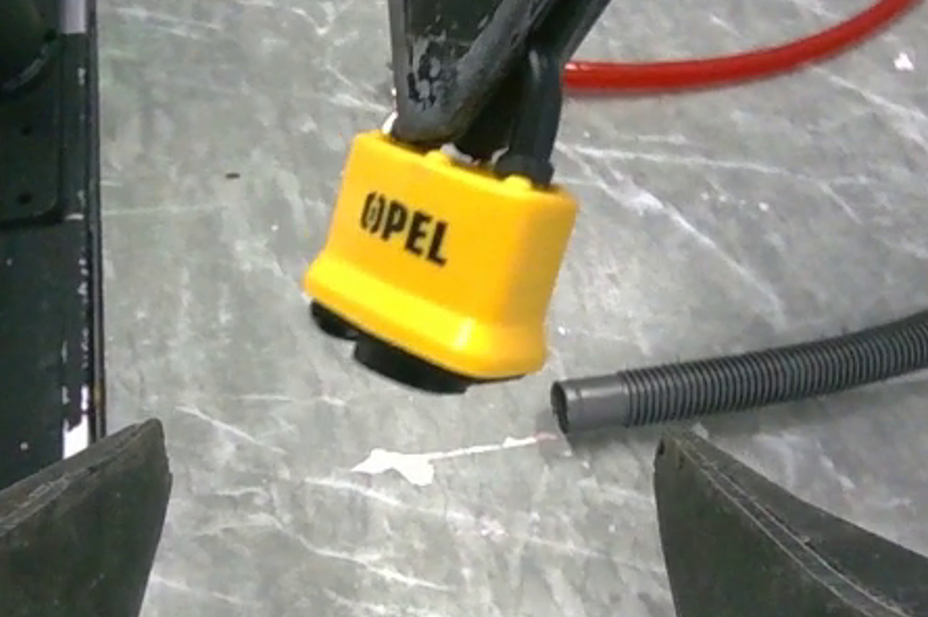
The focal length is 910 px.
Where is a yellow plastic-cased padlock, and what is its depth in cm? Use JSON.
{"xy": [434, 269], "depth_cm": 16.2}
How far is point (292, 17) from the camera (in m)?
0.491
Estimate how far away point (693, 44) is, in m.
0.497
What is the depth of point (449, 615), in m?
0.361
